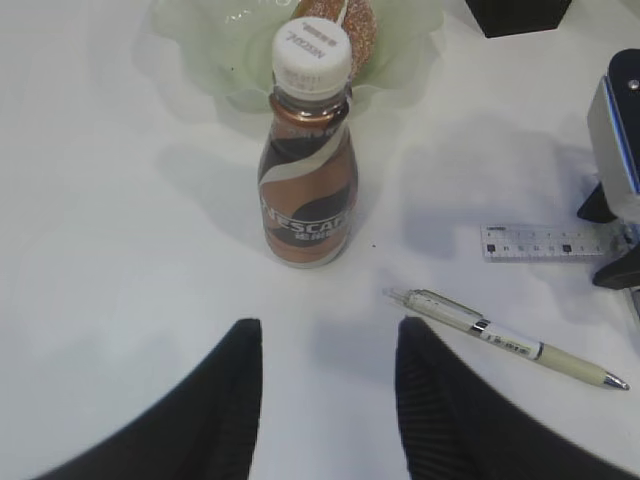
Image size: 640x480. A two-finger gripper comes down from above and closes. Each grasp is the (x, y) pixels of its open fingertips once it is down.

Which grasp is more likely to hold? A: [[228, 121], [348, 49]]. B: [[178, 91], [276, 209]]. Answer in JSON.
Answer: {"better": "A", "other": "misses"}

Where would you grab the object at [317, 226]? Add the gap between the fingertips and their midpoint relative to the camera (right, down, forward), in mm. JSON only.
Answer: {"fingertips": [[242, 110], [376, 114]], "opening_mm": 59, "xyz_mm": [-5, -49, 217]}

